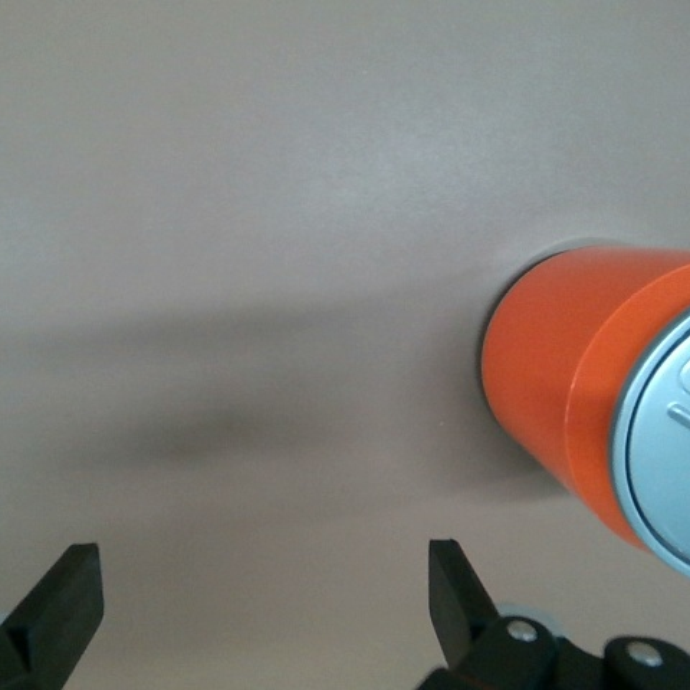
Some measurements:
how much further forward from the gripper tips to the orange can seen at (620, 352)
The orange can seen at (620, 352) is 121 millimeters ahead.
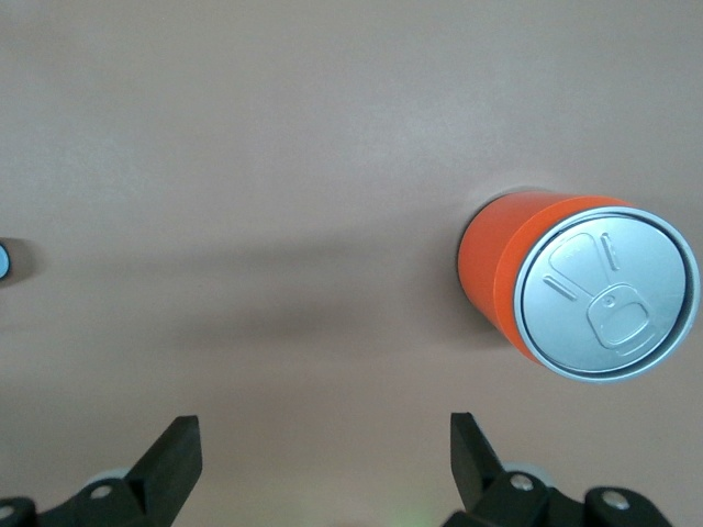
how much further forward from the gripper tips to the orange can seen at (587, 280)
The orange can seen at (587, 280) is 215 millimeters ahead.
